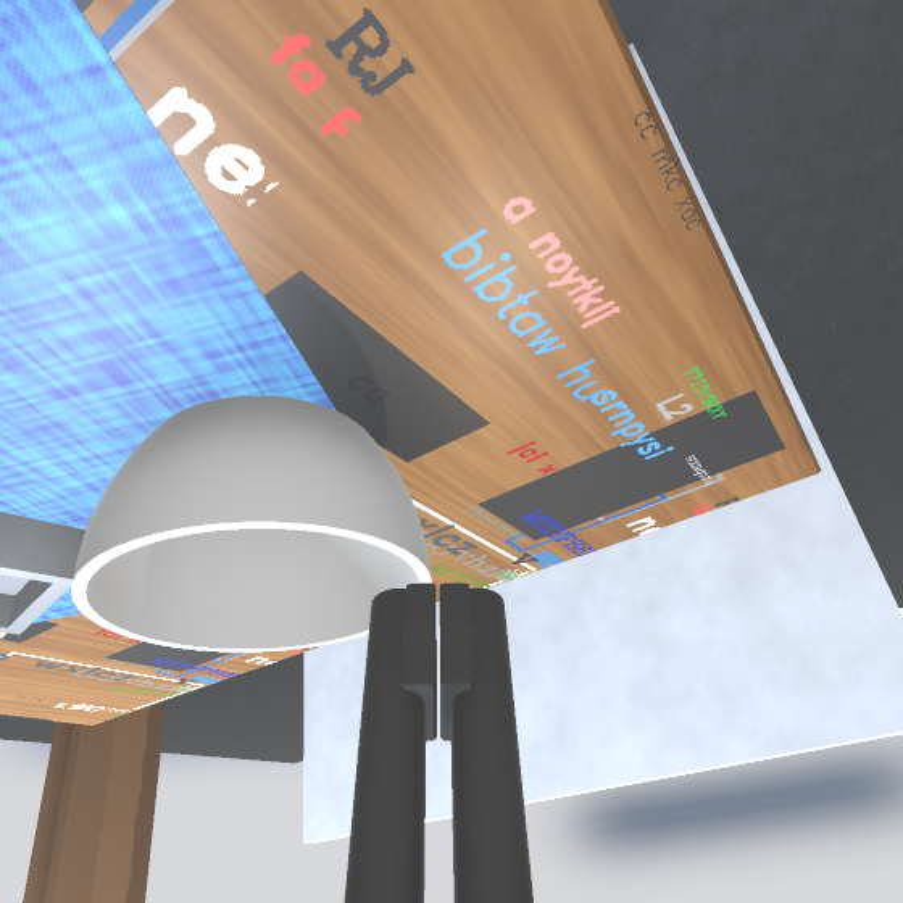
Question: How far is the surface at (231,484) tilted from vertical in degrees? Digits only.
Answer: 5

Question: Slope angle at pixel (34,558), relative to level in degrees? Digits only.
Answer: 90

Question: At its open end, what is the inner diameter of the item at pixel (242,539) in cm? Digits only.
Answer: 12.6

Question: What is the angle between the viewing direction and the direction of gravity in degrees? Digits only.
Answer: 58

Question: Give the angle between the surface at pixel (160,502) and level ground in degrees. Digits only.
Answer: 85

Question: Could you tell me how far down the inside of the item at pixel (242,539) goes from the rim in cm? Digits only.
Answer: 6.2

